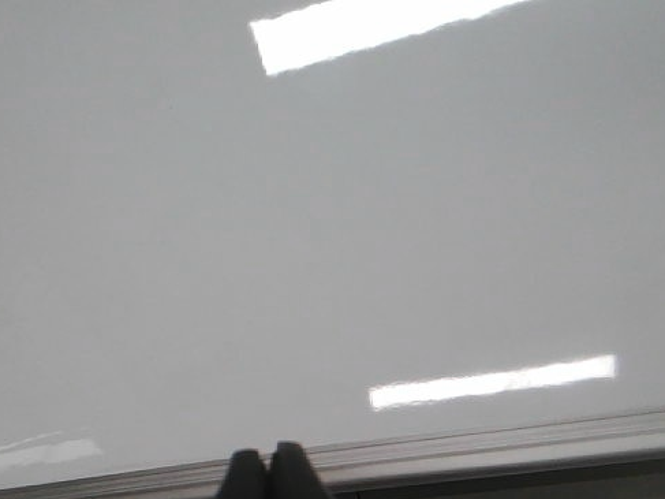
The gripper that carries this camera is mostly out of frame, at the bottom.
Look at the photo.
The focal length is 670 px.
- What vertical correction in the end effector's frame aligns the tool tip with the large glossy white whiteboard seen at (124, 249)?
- down by 2.2 centimeters
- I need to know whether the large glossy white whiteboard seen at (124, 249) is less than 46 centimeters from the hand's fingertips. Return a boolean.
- true
